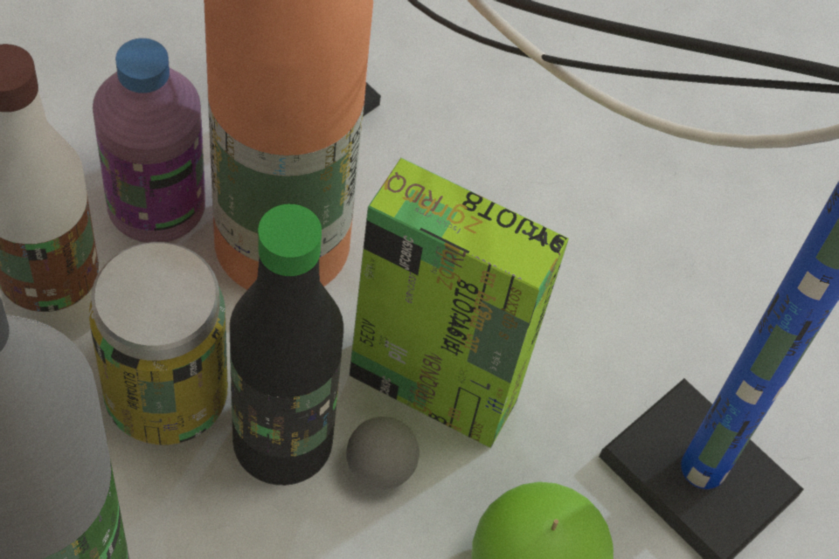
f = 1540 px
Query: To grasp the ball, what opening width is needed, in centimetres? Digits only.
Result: 4.1
